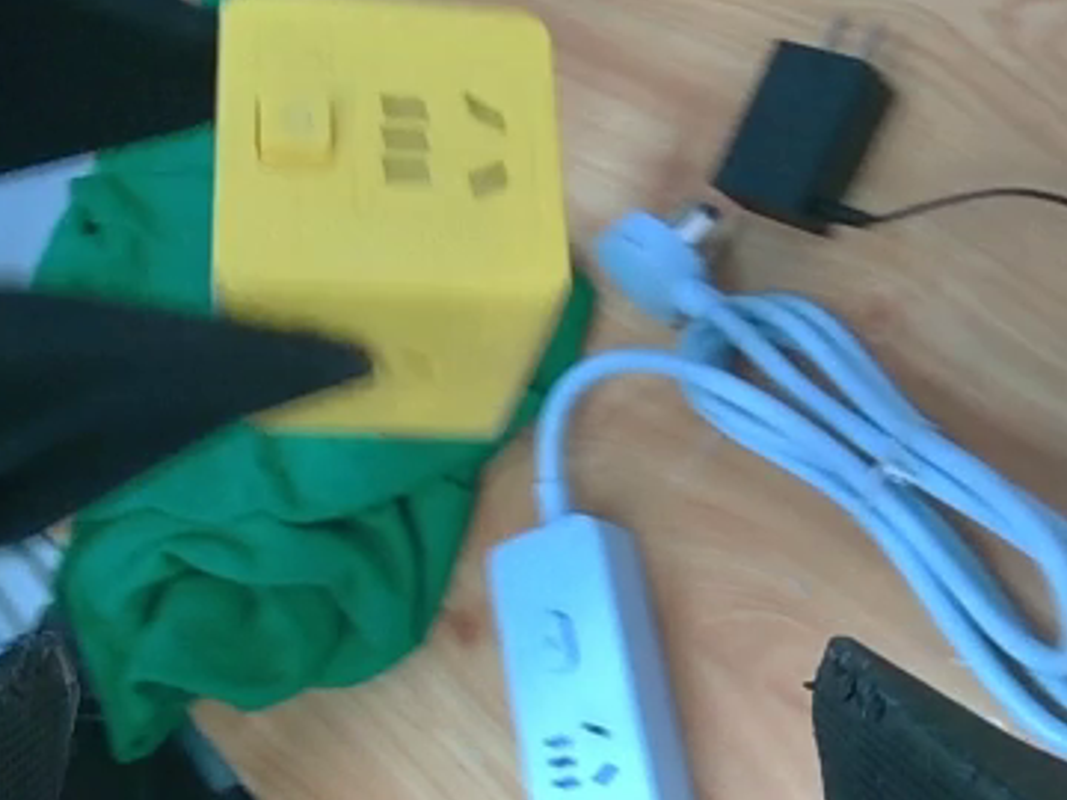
If the yellow cube located at (395,244) and the black plug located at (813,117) were both measured, the longer would be the yellow cube.
Relative to the green cloth located at (256,576), the yellow cube located at (395,244) in camera depth is closer.
Relative to the green cloth located at (256,576), the black plug is on the right in the image.
Along the camera's depth axis, the yellow cube located at (395,244) relative to the black plug is closer.
Horizontal move in the image needed to bring the black plug to the yellow cube located at (395,244): left.
